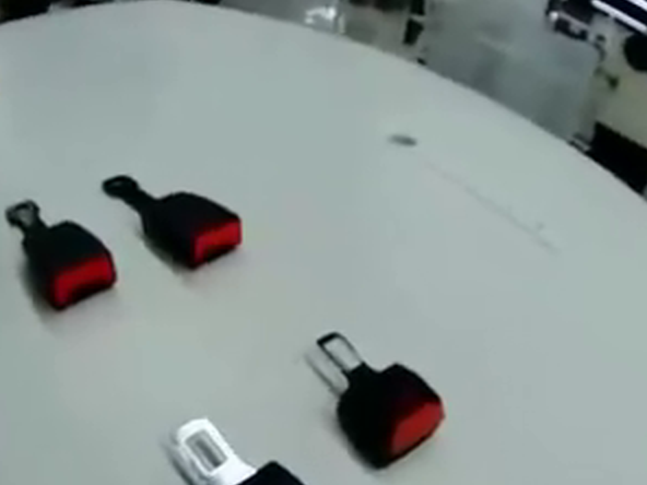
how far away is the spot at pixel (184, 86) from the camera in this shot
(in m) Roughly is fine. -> around 0.69 m
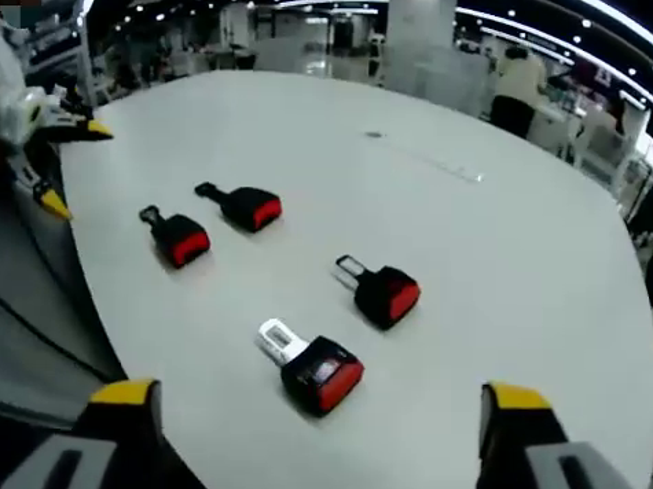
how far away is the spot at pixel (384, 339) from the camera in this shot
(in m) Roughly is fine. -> around 0.24 m
